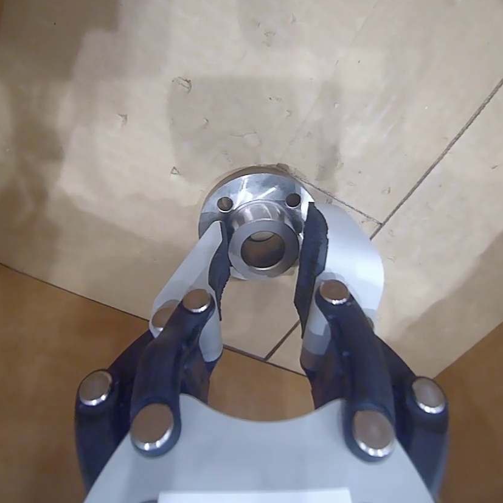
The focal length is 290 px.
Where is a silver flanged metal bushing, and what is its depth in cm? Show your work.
Position in the image: (263, 205)
Edges: (238, 277), (266, 167)
Span in the image = √((266 - 238)² + (277 - 167)²) = 114 px
Real span ≈ 4.8 cm
Distance from the camera = focal length × real span / span in the image = 290 × 4.8 / 114 = 12.2 cm
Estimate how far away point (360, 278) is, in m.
0.10
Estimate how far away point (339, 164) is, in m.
0.13
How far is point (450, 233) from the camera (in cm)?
14.6
